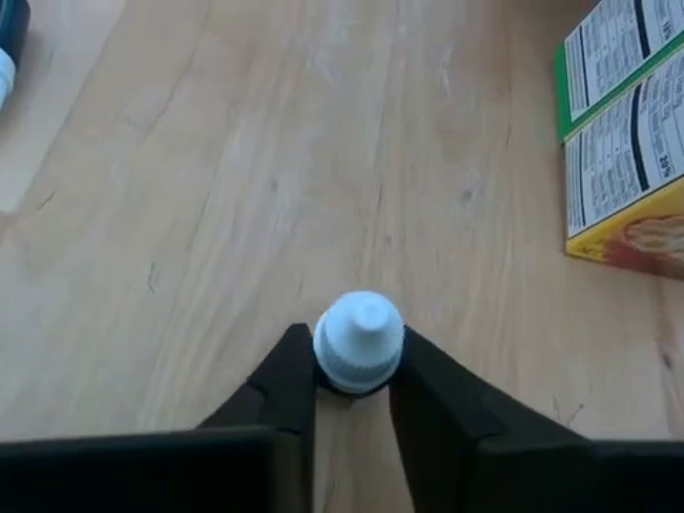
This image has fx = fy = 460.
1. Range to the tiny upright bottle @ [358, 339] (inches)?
Around 3.2 in.
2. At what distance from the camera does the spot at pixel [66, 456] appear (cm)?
Around 3.4 cm.
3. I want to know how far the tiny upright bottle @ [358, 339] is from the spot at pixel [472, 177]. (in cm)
Around 9.4 cm.
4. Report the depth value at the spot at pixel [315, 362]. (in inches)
Around 3.5 in.
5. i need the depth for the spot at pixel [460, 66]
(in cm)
Around 17.6 cm.
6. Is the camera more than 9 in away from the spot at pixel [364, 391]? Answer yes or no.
No.
